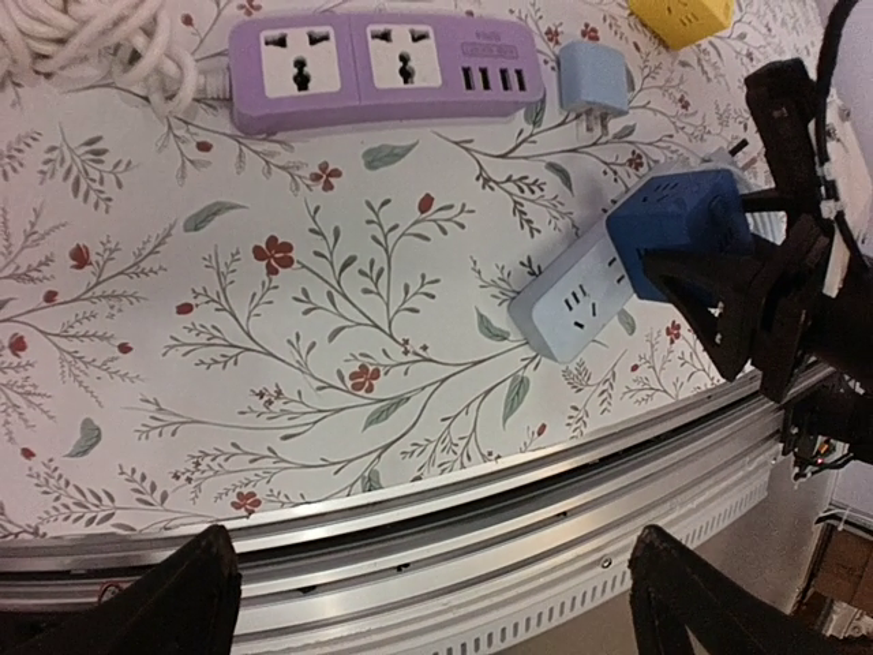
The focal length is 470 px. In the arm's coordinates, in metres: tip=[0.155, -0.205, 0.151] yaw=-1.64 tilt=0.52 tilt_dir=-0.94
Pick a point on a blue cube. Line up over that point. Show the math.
Blue cube: pixel (686, 212)
Where the gripper would land: (316, 394)
Gap right in the image ≈ 0.161 m
Gap up in the image ≈ 0.093 m
Image right, in the arm's axes = (cos(yaw), sin(yaw)) = (cos(-1.64), sin(-1.64)) = (-0.069, -0.998)
Image up, in the arm's axes = (-sin(yaw), cos(yaw)) = (0.998, -0.069)
Move = gap right · image right + gap up · image up = 0.161 · (-0.069, -0.998) + 0.093 · (0.998, -0.069) = (0.082, -0.167) m
Goal = tip + move = (0.155, -0.205) + (0.082, -0.167) = (0.237, -0.372) m
Distance to move = √(0.082² + (-0.167)²) = 0.186 m
Lined up already (within 0.02 m)? 0.186 ≥ 0.02, so no
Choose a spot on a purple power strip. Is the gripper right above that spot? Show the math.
Purple power strip: pixel (307, 71)
Where the gripper would land: (316, 394)
Gap right in the image ≈ -0.010 m
Gap up in the image ≈ 0.152 m
Image right, in the arm's axes = (cos(yaw), sin(yaw)) = (cos(-1.64), sin(-1.64)) = (-0.069, -0.998)
Image up, in the arm's axes = (-sin(yaw), cos(yaw)) = (0.998, -0.069)
Move = gap right · image right + gap up · image up = -0.010 · (-0.069, -0.998) + 0.152 · (0.998, -0.069) = (0.152, -0.001) m
Goal = tip + move = (0.155, -0.205) + (0.152, -0.001) = (0.307, -0.206) m
Distance to move = √(0.152² + (-0.001)²) = 0.152 m
Lined up (within 0.02 m)? 0.152 ≥ 0.02, so no
